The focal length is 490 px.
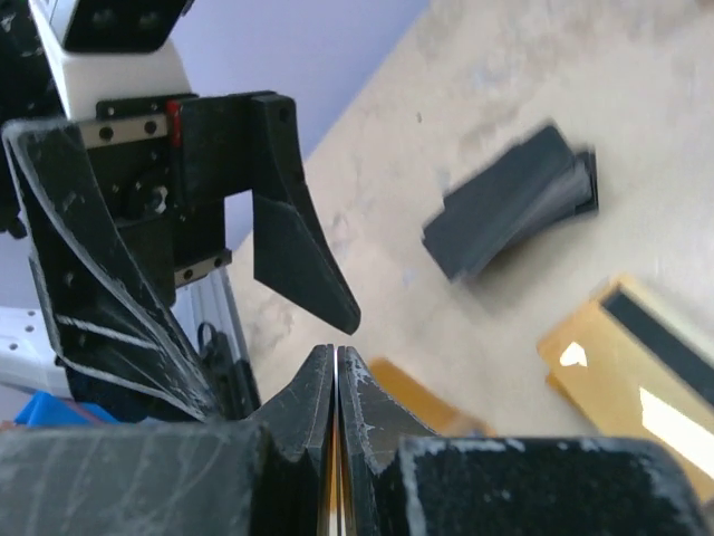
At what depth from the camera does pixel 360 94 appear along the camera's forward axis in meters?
0.640

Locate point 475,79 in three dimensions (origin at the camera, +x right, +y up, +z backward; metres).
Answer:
(0.110, 0.175, -0.456)

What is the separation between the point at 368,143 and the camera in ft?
1.805

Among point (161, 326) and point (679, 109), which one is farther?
point (679, 109)

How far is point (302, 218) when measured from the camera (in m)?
0.239

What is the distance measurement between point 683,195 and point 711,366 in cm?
11.1

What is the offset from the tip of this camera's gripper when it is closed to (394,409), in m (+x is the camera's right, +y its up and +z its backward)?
(0.013, 0.001, 0.056)

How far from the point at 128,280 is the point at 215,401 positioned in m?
0.055

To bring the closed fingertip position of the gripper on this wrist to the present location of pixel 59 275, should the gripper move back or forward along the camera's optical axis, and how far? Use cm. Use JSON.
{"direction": "forward", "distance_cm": 3.4}

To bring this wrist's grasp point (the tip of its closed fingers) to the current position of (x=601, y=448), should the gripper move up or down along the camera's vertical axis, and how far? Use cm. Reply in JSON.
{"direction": "up", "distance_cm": 1.6}

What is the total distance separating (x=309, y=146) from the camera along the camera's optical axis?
0.695 meters

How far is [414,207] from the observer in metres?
0.425

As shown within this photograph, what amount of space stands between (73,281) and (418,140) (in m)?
0.361

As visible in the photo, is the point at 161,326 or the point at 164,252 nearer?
the point at 161,326

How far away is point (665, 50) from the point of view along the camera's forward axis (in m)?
0.312

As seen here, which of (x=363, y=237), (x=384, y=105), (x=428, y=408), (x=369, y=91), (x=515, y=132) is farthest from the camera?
(x=369, y=91)

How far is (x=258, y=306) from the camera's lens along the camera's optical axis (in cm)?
55.0

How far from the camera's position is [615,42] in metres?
0.349

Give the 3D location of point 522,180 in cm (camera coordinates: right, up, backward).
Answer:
(10.0, 5.3, -29.7)

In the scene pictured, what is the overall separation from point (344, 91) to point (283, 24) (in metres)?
0.116

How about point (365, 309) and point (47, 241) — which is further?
point (365, 309)

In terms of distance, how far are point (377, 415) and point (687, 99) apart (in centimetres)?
29.7

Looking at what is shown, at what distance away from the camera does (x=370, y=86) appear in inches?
24.76

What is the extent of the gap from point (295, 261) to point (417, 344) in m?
0.130

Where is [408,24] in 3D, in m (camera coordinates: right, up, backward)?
(0.070, 0.333, -0.665)

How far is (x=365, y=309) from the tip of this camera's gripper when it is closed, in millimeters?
255

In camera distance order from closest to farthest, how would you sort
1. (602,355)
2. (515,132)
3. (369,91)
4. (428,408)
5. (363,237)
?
(602,355), (428,408), (515,132), (363,237), (369,91)
